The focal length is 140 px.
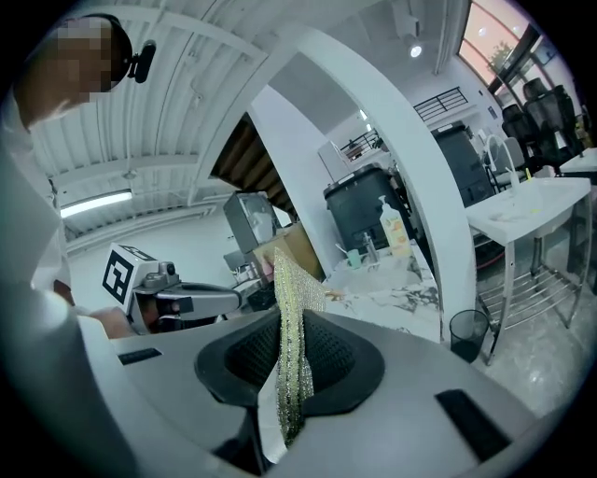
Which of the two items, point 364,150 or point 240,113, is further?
point 364,150

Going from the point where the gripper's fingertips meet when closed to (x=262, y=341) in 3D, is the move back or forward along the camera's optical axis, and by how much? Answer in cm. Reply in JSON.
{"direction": "back", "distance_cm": 3.0}

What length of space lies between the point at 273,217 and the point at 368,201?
4.923 ft

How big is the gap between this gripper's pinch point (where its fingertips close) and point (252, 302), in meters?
0.858

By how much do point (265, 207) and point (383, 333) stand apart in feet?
7.226

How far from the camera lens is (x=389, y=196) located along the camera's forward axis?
36.43 inches

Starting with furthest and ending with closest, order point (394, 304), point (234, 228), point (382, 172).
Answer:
point (234, 228) > point (382, 172) > point (394, 304)

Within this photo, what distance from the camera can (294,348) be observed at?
93 millimetres

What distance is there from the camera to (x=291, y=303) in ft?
0.324

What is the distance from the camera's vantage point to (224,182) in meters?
2.453

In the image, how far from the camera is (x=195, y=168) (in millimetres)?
1834

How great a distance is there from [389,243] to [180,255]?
3.644m

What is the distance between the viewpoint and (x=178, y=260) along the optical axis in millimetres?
2558

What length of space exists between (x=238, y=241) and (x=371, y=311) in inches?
81.30

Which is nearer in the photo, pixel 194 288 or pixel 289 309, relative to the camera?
pixel 289 309

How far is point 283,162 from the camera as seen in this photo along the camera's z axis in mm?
1231

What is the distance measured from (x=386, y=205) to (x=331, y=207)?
0.626 meters

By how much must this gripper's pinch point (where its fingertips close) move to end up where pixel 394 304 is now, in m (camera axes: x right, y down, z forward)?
(0.297, 0.141, 0.244)

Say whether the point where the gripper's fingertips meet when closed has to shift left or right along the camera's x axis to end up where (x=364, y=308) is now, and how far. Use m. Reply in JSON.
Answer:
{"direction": "right", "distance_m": 0.229}

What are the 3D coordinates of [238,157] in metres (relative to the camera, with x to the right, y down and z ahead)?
(-0.982, -1.392, 2.093)

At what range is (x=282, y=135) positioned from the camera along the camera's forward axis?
1427 mm

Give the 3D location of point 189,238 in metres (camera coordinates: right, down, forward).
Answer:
(-2.500, -0.027, 2.859)

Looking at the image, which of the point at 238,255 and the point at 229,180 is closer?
the point at 229,180

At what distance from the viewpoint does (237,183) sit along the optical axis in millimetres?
2619

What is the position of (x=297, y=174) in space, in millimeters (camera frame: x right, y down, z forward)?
(6, -661, 1347)

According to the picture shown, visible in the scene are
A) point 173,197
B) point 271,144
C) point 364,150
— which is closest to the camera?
point 271,144

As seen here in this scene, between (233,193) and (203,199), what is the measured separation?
4.410ft
